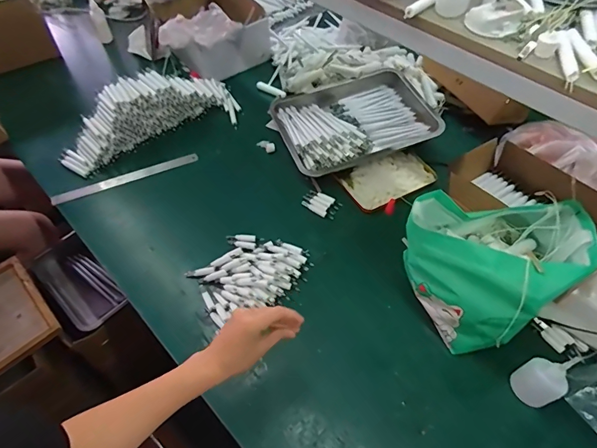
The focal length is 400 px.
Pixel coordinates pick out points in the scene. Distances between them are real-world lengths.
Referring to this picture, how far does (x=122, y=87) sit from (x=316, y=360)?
2.504 feet

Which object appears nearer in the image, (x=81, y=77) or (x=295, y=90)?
(x=295, y=90)

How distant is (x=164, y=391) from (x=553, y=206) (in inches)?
22.77

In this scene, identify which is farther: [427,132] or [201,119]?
[201,119]

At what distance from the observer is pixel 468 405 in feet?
2.075

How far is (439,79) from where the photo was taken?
41.35 inches

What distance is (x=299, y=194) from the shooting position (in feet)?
2.878

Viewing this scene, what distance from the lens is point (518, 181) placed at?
31.76 inches

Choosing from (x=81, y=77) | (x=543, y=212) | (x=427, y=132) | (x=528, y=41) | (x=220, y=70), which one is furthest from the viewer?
(x=81, y=77)

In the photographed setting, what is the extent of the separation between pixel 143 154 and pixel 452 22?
2.477ft

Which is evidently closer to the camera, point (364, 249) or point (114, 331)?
point (364, 249)

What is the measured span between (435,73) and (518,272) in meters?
0.708

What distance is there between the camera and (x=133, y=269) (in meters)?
0.790

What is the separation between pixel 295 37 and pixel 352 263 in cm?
79.6

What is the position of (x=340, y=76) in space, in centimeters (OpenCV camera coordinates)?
(11.0, -38.4, 104.2)

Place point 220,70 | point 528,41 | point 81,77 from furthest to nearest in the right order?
point 81,77 > point 220,70 > point 528,41

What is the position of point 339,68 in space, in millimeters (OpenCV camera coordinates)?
(106, -406, 1048)

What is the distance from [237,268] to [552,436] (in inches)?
22.51

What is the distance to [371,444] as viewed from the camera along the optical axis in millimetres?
599

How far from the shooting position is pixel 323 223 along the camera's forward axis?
0.840 meters

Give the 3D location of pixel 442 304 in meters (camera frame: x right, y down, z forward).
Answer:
(0.227, 0.127, 0.631)

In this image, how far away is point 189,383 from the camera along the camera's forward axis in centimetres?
47.1

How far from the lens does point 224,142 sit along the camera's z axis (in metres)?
0.997
